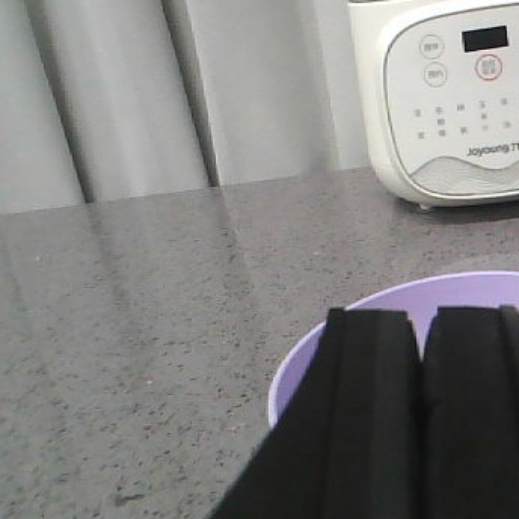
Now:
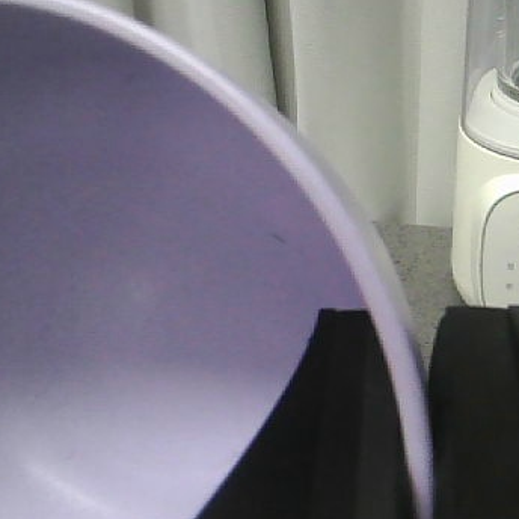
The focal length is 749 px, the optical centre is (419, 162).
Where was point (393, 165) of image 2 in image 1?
[306, 109]
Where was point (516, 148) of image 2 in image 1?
out of view
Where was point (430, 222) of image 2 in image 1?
[354, 165]
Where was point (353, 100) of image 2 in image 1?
[254, 47]
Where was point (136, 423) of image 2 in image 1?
out of view
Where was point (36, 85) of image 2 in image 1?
out of view
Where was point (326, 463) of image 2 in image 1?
on the gripper
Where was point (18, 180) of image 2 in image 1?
out of view
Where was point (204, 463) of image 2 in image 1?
out of view
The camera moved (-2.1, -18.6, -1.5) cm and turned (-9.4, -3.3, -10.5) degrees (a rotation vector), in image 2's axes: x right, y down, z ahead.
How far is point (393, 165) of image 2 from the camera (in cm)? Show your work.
Same point in image 1: (306, 109)
Lens distortion: small
With the camera's turn undone = (306, 109) rotated by (9.4, 3.3, 10.5) degrees = (370, -32)
Disparity in y = -32 - 165 = -197 px
Pixels from centre = -32 - 162 = -194 px
Depth = (focal length * move down - pixels from centre * move ahead) / disparity = (749 * (-18.6) - (-194) * (-1.5)) / (-197) = (-13931.4 - 291) / (-197) = -14222.4 / (-197) = 72.2 cm
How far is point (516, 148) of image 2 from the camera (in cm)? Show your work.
Same point in image 1: out of view, so can't triangulate
Depth ≈ 49.9 cm
